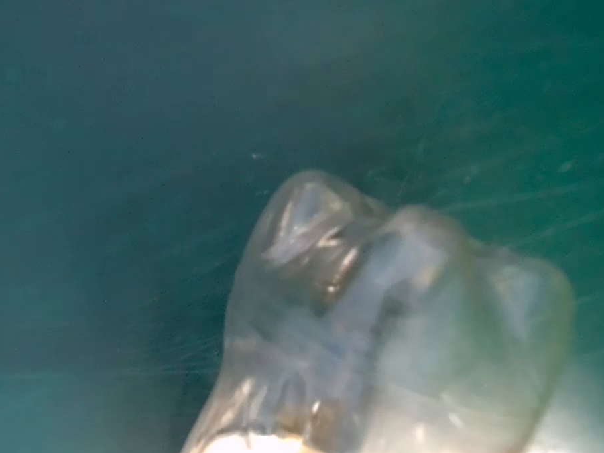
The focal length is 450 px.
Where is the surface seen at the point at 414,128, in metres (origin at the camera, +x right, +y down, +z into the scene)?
(0.030, -0.023, 0.119)

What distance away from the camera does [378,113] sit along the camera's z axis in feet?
0.39

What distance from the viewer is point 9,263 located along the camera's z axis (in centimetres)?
11.6

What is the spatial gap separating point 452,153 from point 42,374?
12.2cm

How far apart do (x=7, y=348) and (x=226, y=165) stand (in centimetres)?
7.3

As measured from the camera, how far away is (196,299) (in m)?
0.12

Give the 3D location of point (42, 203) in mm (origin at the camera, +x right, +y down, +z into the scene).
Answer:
(-65, -5, 116)

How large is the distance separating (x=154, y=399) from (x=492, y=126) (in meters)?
0.11

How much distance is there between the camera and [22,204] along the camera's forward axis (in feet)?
0.38

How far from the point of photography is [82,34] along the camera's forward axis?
0.370 ft

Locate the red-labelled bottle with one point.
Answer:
(373,349)

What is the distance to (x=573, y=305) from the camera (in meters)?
0.12

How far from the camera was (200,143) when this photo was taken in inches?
4.58

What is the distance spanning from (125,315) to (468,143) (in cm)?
10.0

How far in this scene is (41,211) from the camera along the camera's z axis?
0.12 meters
